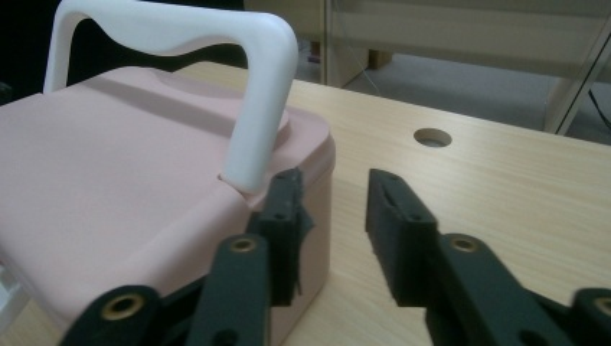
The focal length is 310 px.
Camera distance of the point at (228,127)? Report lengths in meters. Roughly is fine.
~0.17 meters

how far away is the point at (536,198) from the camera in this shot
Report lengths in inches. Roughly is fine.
~13 inches

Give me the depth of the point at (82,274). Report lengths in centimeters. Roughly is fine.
~8 centimeters

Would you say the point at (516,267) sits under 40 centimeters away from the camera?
yes

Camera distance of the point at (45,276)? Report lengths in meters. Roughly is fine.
~0.09 meters

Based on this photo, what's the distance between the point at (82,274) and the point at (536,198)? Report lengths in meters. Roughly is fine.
~0.40 meters

